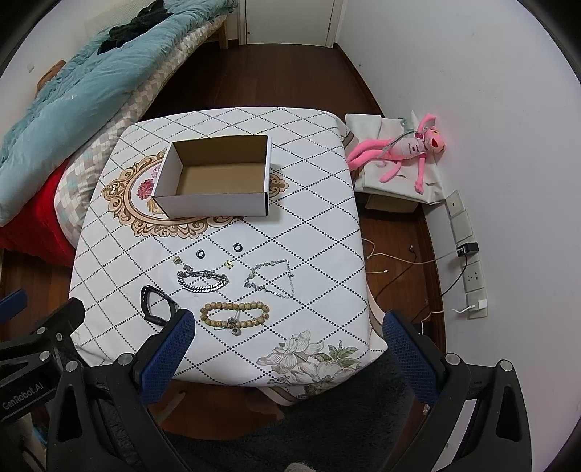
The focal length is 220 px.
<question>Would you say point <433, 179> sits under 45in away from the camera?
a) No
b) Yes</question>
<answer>b) Yes</answer>
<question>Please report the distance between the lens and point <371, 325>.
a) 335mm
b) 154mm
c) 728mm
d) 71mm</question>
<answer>a) 335mm</answer>
